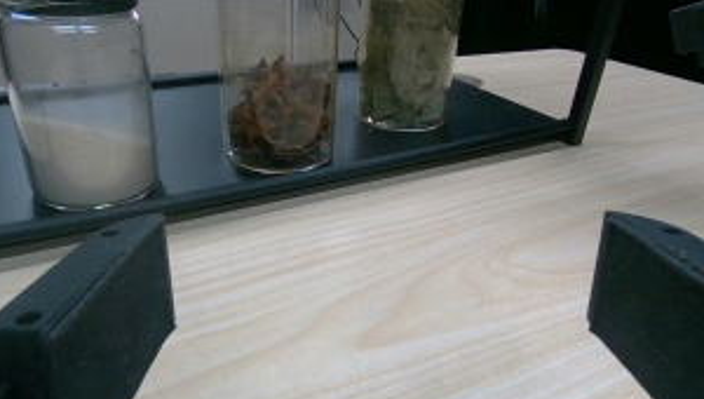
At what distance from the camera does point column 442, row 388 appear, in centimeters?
16.5

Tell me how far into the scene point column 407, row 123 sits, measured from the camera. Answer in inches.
13.4

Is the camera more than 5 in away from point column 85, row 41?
yep

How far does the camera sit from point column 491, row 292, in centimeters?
21.1

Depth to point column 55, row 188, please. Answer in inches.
8.8

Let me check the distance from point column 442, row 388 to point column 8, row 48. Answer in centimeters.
20.8

